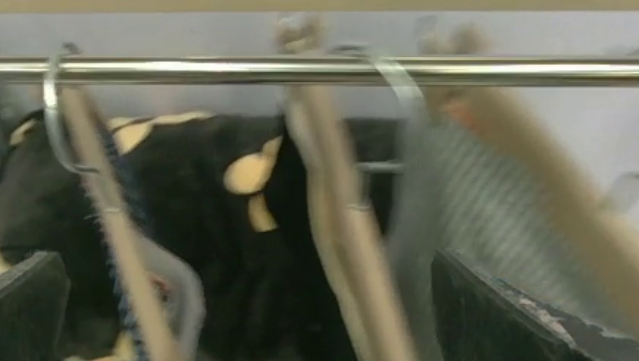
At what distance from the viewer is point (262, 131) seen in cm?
68.7

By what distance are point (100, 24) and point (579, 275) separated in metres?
0.569

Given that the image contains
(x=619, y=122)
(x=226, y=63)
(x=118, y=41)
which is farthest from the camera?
(x=619, y=122)

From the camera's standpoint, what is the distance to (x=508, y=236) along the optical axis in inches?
12.33

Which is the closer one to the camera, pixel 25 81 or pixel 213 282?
pixel 25 81

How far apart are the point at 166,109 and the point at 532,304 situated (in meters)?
0.688

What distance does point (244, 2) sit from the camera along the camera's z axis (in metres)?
0.182

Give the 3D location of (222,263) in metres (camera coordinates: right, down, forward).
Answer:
(-0.097, 0.081, 0.617)

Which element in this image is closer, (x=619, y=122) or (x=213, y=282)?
(x=213, y=282)

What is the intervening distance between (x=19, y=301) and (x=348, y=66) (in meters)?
0.126

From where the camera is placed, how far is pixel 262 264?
0.618 metres

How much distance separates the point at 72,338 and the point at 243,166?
247mm

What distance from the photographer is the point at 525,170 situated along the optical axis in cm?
29.1

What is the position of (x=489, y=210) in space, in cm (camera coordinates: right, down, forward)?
(8.3, 1.5, 32.4)

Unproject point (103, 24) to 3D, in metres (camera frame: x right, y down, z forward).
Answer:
(-0.237, -0.171, 0.672)

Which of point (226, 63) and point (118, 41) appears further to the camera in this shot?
point (118, 41)

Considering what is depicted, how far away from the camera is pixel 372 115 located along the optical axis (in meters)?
0.756

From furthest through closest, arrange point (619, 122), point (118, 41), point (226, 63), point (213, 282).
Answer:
1. point (619, 122)
2. point (118, 41)
3. point (213, 282)
4. point (226, 63)

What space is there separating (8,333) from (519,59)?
16.8cm

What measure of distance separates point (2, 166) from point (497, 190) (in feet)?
2.055

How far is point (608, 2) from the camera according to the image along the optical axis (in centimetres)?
19.1

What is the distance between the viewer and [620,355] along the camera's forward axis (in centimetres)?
8.8

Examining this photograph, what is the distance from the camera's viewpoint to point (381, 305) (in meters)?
0.246
